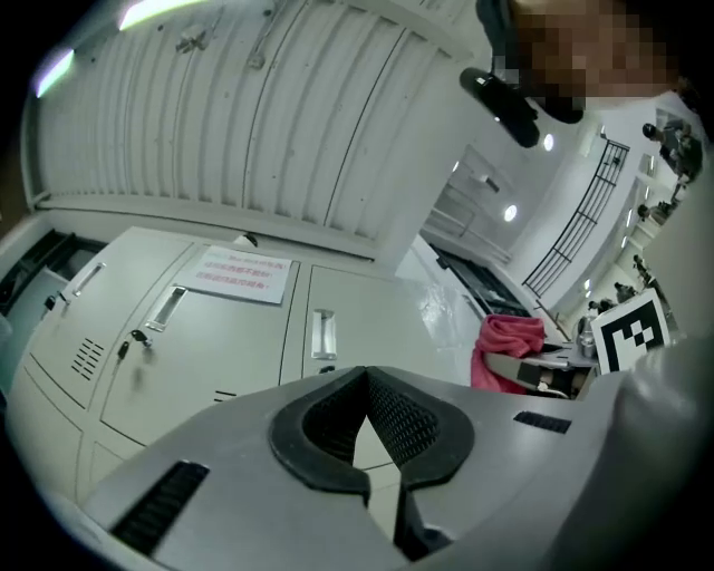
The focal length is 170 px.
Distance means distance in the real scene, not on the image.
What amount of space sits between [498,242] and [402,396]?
18.740ft

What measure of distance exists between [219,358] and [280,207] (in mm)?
1401

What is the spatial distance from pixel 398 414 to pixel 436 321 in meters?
0.54

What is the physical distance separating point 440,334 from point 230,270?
1.976ft

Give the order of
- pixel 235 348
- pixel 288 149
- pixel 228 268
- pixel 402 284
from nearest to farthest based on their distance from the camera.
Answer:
pixel 235 348
pixel 228 268
pixel 402 284
pixel 288 149

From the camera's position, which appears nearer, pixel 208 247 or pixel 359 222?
pixel 208 247

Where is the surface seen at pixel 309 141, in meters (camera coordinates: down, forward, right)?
(-1.037, 0.969, -0.374)

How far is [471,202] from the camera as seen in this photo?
10.990 feet

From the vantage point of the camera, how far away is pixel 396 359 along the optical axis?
30.3 centimetres

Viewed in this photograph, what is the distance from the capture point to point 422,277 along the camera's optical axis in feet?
5.43

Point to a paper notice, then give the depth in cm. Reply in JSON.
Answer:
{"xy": [239, 272], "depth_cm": 31.3}

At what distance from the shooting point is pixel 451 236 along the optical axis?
3673 millimetres

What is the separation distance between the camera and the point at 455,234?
3.72m

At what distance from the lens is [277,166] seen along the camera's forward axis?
104.0 cm

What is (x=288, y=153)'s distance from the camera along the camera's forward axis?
100.5 centimetres

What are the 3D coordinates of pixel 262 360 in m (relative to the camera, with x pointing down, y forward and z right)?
(0.111, 0.214, -0.145)

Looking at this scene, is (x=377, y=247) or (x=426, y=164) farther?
(x=377, y=247)

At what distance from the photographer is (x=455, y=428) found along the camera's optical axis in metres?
0.04
